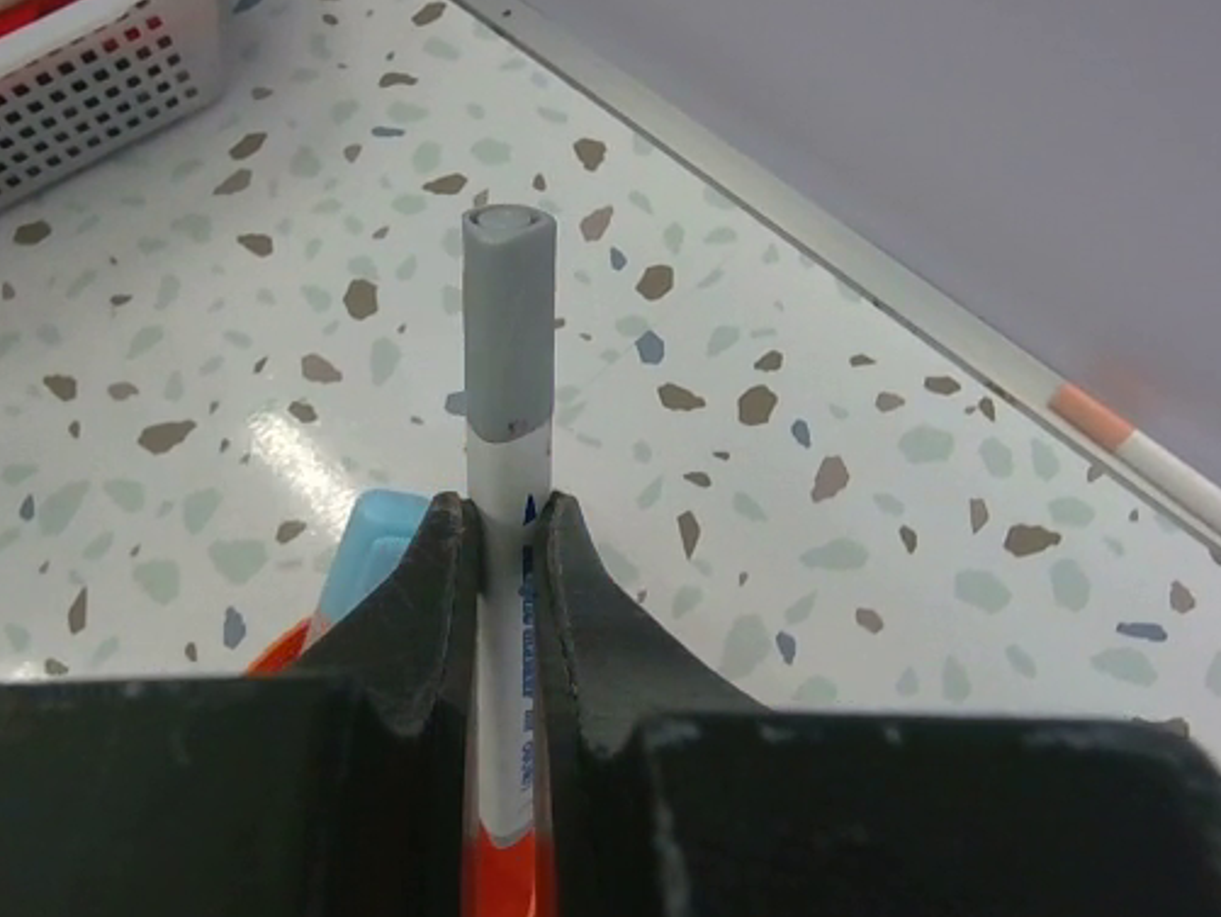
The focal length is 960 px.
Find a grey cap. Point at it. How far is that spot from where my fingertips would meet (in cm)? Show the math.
Where the fingertips would meet: at (506, 519), depth ≈ 14.9 cm
Grey cap: at (509, 242), depth ≈ 12.5 cm
Ahead = object depth − fingertip depth = 12.5 − 14.9 = -2.4 cm
Right of the fingertips ≈ 0.1 cm
Down from the fingertips ≈ -3.9 cm
Distance = √(ahead² + right² + down²) = √((-2.4)² + 0.1² + (-3.9)²) = 4.6 cm
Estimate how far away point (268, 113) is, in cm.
48.1
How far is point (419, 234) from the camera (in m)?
0.44
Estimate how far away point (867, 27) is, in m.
0.35
